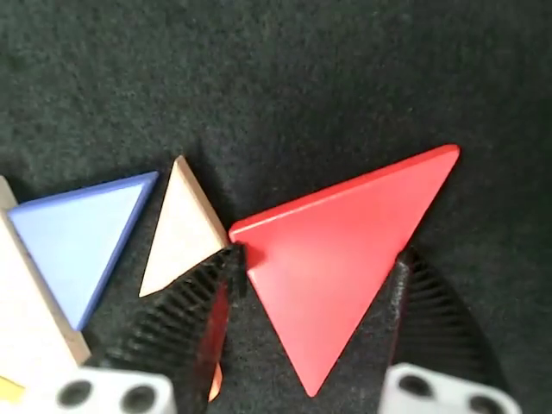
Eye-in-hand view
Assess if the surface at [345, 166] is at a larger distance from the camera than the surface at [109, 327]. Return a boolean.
false
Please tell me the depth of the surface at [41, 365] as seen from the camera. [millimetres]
145 millimetres
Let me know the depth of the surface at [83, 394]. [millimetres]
75 millimetres
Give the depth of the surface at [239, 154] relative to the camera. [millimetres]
110 millimetres
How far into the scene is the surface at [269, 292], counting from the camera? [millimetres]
127 millimetres
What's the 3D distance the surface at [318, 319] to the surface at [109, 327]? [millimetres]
75 millimetres
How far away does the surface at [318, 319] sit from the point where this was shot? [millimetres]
131 millimetres
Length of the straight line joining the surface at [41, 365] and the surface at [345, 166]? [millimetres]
132 millimetres
